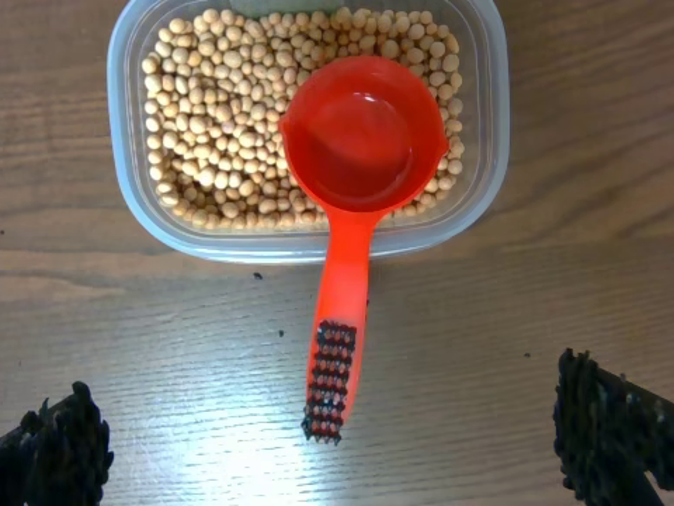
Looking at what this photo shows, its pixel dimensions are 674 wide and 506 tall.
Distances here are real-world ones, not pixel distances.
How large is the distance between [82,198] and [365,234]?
0.557 ft

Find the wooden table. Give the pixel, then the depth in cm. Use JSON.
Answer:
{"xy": [150, 353], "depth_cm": 26.1}

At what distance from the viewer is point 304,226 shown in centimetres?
21.3

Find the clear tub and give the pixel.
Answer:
(124, 128)

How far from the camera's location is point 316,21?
0.197 metres

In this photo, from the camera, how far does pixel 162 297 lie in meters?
0.258

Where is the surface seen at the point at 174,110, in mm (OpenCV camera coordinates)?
(-69, -61, 190)

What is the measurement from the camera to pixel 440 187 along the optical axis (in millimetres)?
207

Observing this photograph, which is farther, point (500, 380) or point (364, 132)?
point (500, 380)

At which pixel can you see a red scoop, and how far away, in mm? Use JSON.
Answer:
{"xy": [362, 141], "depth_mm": 194}

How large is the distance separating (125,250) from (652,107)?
307mm

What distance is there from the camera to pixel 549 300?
0.889 feet

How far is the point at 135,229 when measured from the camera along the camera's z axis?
0.252 meters

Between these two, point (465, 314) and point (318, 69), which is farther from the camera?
point (465, 314)

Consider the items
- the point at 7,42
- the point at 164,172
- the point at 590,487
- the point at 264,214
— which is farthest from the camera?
the point at 7,42

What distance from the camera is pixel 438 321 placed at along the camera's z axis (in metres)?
0.269

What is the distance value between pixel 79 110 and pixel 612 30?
0.297 metres

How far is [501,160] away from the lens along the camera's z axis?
18.8cm

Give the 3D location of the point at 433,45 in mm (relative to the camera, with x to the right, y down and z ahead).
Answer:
(42, -90, 200)

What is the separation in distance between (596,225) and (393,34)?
0.162 m
